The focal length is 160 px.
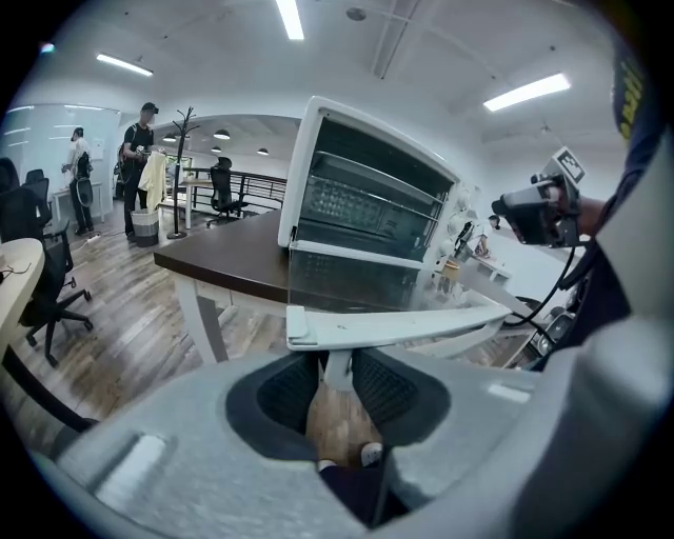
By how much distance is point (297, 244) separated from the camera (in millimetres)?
280

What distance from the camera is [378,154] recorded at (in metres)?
0.245

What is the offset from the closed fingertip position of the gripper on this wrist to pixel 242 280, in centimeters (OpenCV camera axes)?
(-13.1, -3.4, 8.3)

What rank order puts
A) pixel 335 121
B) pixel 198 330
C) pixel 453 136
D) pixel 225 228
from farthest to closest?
pixel 453 136
pixel 225 228
pixel 198 330
pixel 335 121

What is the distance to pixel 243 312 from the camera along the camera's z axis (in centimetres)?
104.1

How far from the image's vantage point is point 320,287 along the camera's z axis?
194 mm

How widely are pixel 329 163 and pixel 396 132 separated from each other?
0.135 metres

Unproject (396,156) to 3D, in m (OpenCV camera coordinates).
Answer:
(0.114, -0.205, 0.251)

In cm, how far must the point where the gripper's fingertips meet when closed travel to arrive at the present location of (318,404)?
81.8

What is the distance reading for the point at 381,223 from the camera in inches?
12.49

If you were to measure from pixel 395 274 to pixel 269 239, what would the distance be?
0.273 m

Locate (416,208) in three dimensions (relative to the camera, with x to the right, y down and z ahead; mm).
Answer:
(179, -126, 319)

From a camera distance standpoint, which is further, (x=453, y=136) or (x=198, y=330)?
(x=453, y=136)

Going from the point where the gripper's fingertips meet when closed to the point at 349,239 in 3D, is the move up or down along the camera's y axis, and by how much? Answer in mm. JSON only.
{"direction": "up", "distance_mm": 106}

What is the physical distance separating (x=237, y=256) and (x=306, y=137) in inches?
8.47

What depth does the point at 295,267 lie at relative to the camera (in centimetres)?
24.4

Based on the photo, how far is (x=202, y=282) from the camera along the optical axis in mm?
205

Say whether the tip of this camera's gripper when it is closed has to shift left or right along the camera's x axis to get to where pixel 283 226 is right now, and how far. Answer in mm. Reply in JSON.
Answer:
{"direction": "left", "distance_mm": 95}

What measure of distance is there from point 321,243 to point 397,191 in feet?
0.610

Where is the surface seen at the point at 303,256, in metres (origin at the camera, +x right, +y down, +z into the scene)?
(-0.057, -0.017, 0.281)

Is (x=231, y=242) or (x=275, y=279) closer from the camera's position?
(x=275, y=279)

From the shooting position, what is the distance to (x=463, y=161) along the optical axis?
2339 mm

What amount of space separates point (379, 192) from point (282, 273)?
0.759ft

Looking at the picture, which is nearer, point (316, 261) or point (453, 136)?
point (316, 261)

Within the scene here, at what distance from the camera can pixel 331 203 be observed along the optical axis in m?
0.276

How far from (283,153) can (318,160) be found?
7.176m

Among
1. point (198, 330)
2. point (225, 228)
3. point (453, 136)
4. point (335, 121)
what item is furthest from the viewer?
point (453, 136)
